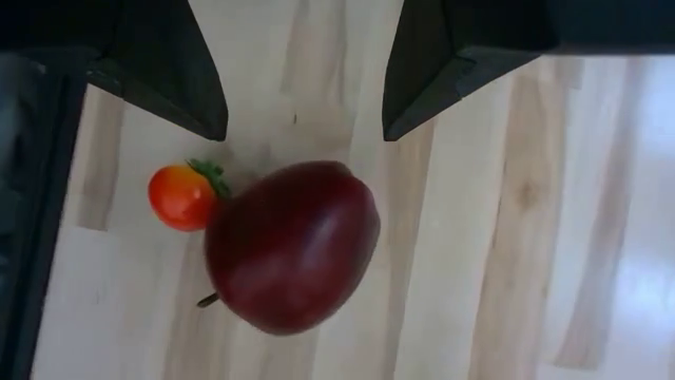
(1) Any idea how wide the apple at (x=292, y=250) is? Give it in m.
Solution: The apple at (x=292, y=250) has a width of 0.074 metres.
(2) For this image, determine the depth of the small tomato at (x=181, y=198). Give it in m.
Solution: Relative to the camera, the small tomato at (x=181, y=198) sits at a depth of 0.152 metres.
